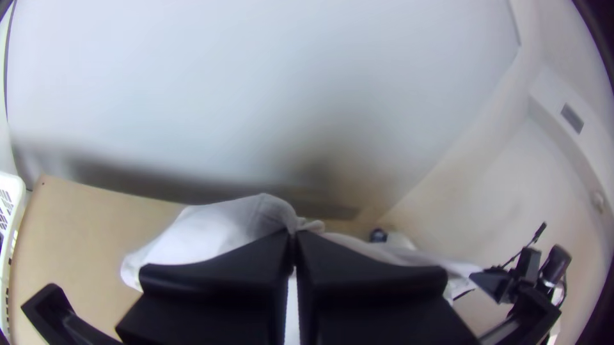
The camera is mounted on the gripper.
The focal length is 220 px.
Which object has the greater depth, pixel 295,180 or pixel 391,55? Pixel 295,180.
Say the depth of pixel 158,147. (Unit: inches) ~21.0 inches.
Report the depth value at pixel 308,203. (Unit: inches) ~35.6 inches.
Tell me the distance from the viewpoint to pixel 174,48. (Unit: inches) ~14.7 inches.
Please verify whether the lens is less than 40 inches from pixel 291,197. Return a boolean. True
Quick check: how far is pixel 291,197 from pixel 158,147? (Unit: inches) ~20.0 inches.
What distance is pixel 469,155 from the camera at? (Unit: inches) ~34.1 inches.
